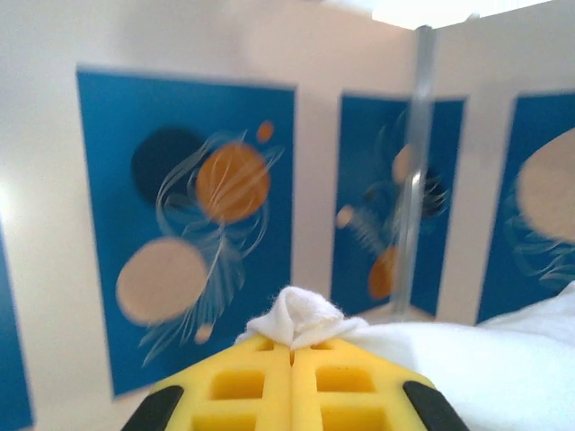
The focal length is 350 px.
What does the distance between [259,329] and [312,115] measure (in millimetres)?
758

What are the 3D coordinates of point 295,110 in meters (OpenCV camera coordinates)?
(0.016, -0.227, 0.771)

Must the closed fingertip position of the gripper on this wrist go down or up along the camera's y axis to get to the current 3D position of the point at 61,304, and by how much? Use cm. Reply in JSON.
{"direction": "down", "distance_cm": 11.9}

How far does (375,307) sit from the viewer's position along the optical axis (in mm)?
1067

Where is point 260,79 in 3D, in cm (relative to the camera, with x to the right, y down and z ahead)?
(-5.5, -27.4, 71.3)

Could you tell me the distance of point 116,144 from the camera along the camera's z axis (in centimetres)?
59.5

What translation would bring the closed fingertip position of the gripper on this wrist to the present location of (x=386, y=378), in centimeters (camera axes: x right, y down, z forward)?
(1.7, -0.4, -2.8)

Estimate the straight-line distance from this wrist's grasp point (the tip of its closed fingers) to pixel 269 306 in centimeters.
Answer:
77.7

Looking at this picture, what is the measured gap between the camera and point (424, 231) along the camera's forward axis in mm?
1017

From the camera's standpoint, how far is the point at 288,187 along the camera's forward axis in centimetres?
80.4

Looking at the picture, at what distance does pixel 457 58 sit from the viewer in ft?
2.851

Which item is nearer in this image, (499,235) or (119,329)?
(119,329)

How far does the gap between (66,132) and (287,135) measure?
0.415 meters

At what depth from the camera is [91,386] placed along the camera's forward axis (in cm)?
65.7

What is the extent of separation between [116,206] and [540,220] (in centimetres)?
86.1

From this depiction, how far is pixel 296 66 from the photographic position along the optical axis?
0.750 m

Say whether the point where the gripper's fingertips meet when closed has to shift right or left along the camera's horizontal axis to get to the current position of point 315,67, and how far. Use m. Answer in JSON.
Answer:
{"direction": "right", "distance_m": 0.060}

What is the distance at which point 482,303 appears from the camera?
887 mm

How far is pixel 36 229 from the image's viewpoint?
559 mm

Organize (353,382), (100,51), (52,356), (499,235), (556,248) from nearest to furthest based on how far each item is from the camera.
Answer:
(353,382) < (100,51) < (52,356) < (556,248) < (499,235)

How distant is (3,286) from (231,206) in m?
0.401

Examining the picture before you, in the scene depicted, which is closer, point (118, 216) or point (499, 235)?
point (118, 216)

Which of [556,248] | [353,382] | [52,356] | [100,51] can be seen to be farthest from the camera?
[556,248]

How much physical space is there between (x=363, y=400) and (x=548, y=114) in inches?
34.70

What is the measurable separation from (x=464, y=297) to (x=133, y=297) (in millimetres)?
807

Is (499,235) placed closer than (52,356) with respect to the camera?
No

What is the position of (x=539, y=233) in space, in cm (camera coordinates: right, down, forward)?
(54.9, 3.9, 76.3)
